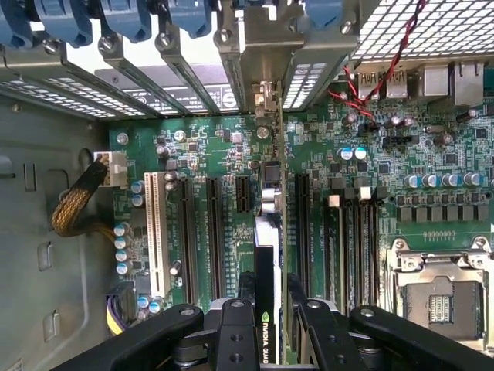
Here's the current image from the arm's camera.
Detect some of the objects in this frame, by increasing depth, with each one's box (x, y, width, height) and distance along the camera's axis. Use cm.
1. blue plastic clip: [101, 0, 51, 43]; 9.0 cm
2. blue plastic clip: [169, 0, 43, 39]; 9.1 cm
3. blue plastic clip: [34, 0, 59, 47]; 9.1 cm
4. green computer motherboard: [110, 98, 384, 243]; 20.4 cm
5. white pci slot: [144, 172, 27, 126]; 20.5 cm
6. black memory slot: [295, 174, 17, 124]; 20.6 cm
7. black memory slot: [367, 201, 13, 104]; 20.8 cm
8. blue silver capacitor: [113, 222, 17, 15]; 21.0 cm
9. blue silver capacitor: [131, 195, 13, 12]; 21.0 cm
10. black memory slot: [340, 203, 14, 112]; 21.0 cm
11. blue silver capacitor: [130, 180, 15, 14]; 21.0 cm
12. blue silver capacitor: [115, 248, 15, 14]; 21.1 cm
13. black expansion slot: [178, 178, 21, 127]; 21.2 cm
14. blue silver capacitor: [116, 260, 17, 15]; 21.2 cm
15. black memory slot: [206, 178, 20, 122]; 21.4 cm
16. blue silver capacitor: [149, 298, 15, 16]; 21.4 cm
17. blue silver capacitor: [137, 295, 14, 14]; 21.5 cm

